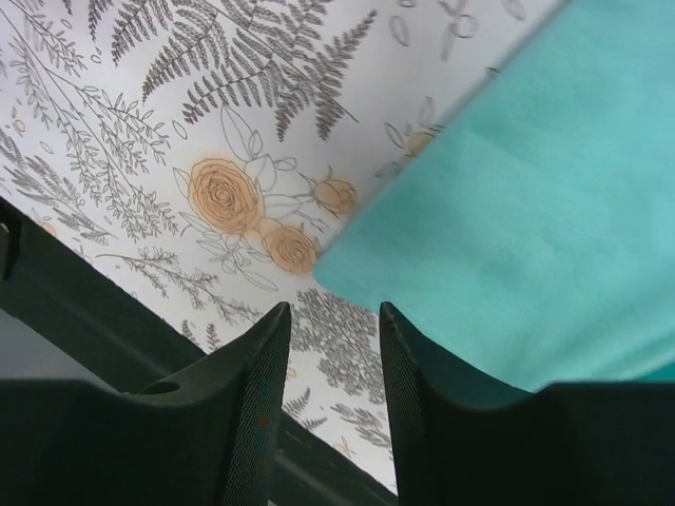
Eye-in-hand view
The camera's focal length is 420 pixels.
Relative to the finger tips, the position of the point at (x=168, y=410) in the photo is lower.
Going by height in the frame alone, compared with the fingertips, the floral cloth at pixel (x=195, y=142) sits higher.
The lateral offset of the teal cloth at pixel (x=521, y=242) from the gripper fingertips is 0.07 meters right.
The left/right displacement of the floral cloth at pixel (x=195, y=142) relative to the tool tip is 0.06 meters left.
